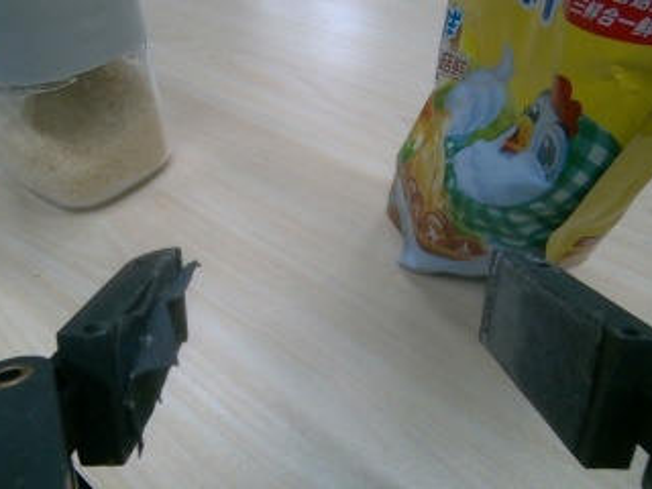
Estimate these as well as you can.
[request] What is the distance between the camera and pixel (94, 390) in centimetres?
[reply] 6.1 centimeters
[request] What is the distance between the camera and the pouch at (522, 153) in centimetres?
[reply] 14.1 centimeters
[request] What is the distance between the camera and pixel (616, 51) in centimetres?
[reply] 10.5 centimeters
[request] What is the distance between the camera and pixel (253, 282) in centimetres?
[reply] 19.3 centimeters
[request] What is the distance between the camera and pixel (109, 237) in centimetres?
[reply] 20.7 centimeters
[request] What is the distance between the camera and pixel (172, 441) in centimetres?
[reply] 14.4 centimeters
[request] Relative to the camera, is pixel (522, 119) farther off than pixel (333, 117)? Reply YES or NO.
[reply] NO
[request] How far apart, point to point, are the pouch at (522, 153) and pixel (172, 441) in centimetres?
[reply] 14.6 centimeters
